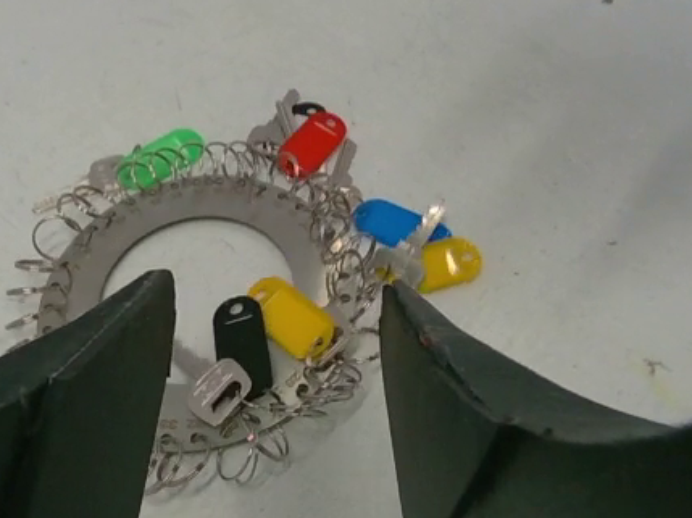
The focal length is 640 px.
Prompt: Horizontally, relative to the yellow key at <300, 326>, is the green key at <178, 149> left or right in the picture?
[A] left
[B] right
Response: A

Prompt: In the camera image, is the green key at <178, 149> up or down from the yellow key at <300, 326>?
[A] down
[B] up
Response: B

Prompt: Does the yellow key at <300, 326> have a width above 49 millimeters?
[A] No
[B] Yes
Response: A

